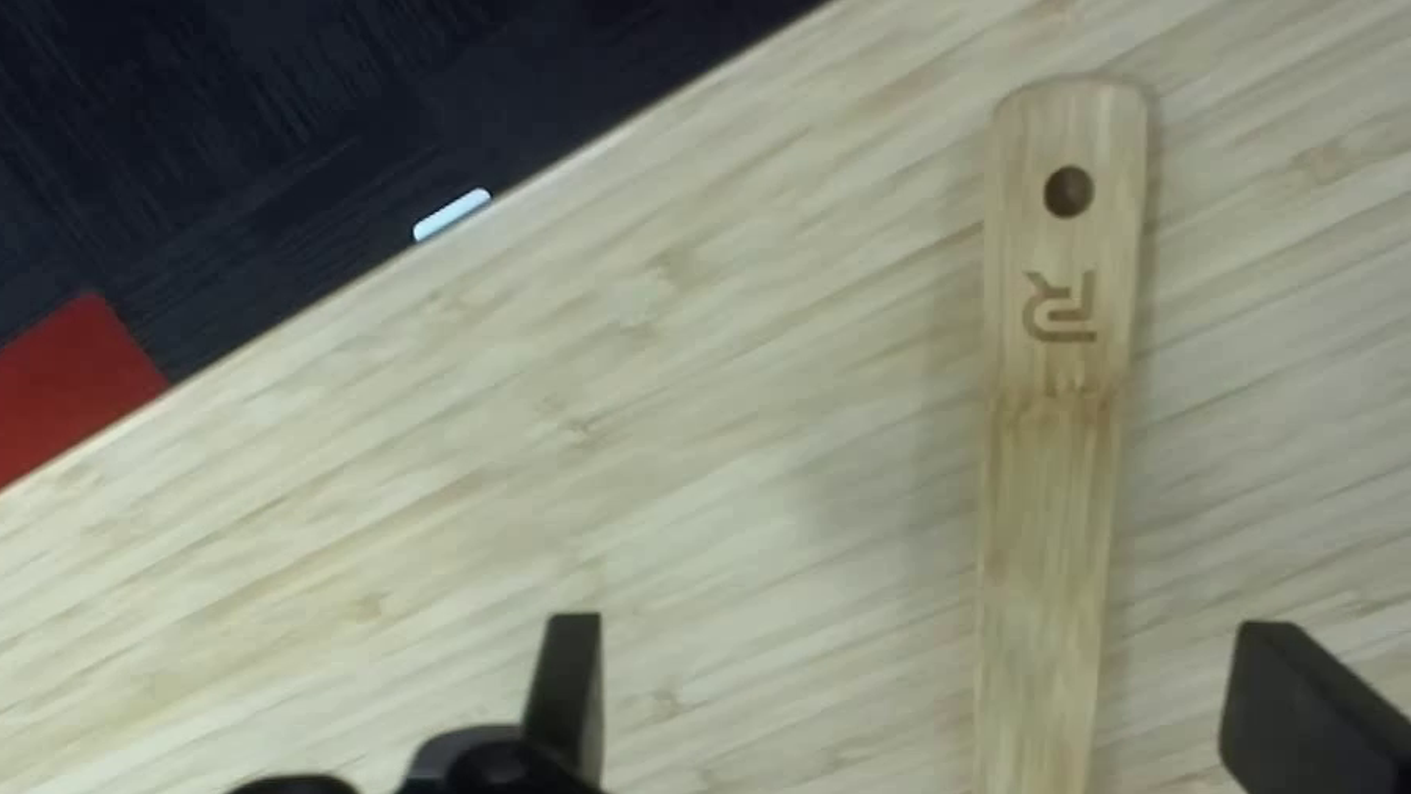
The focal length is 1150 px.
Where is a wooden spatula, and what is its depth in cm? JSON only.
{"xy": [1066, 132], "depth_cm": 18.4}
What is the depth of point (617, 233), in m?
0.21
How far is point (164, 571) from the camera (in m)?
0.25
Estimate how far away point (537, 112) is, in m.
0.97
